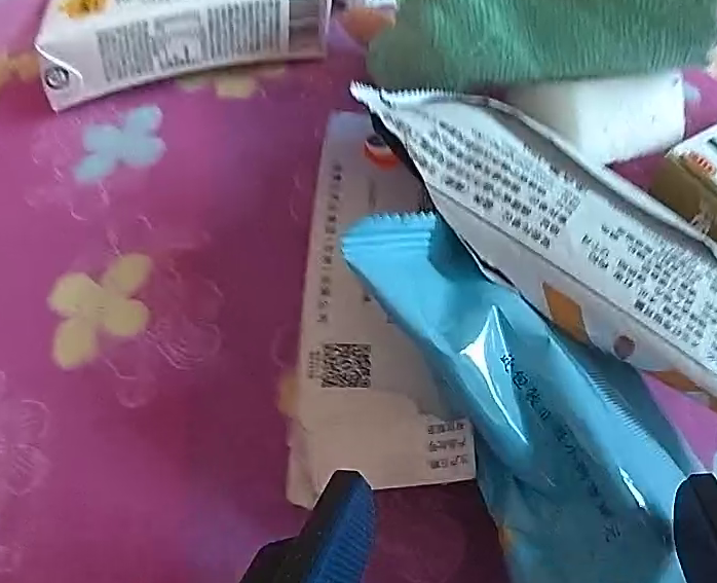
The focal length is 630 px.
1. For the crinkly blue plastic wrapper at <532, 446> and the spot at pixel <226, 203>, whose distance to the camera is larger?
the spot at pixel <226, 203>
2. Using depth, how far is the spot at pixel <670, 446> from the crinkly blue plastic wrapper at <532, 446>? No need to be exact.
35 mm
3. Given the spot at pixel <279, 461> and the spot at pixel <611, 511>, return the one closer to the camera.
the spot at pixel <611, 511>
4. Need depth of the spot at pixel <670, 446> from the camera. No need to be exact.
128 mm
